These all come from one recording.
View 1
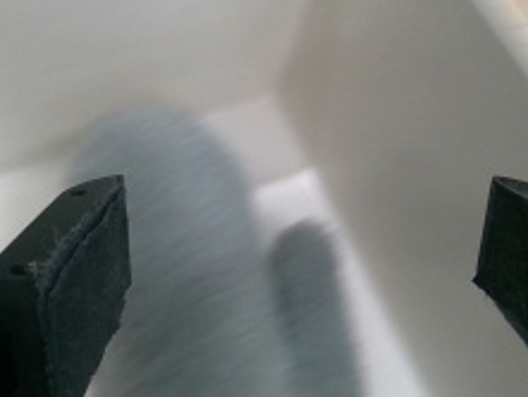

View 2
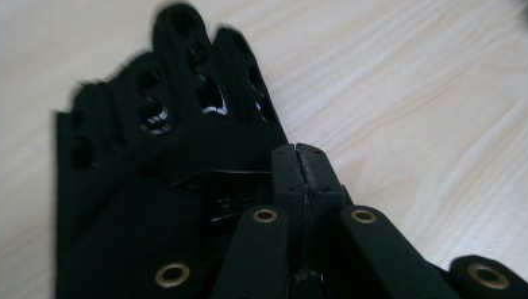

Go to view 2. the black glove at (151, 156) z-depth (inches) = 3.6
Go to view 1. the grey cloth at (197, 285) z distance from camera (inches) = 9.1
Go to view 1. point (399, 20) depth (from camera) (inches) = 7.0
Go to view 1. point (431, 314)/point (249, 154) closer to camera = point (431, 314)
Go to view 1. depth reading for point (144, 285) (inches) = 8.9
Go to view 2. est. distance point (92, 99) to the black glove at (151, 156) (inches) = 1.4
